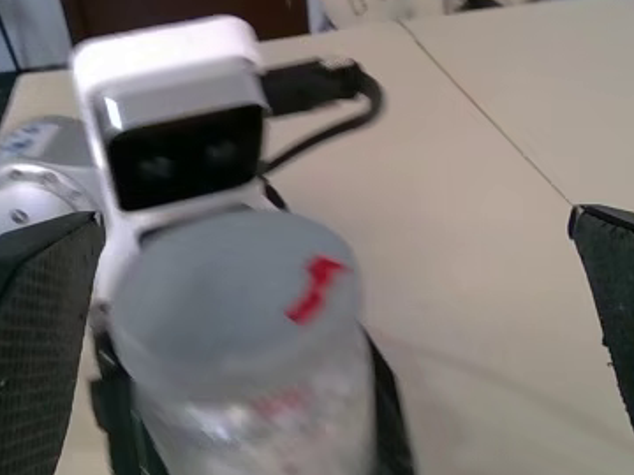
Which of the two, the spot at pixel (300, 405) or the spot at pixel (13, 206), is further from the camera? The spot at pixel (13, 206).
is the camera less than 66 centimetres away from the spot at pixel (518, 138)
Reply YES or NO. YES.
depth of the spot at pixel (627, 250) 8.9 centimetres.
Which one's nearer, the spot at pixel (335, 414) or the spot at pixel (416, 9)? The spot at pixel (335, 414).
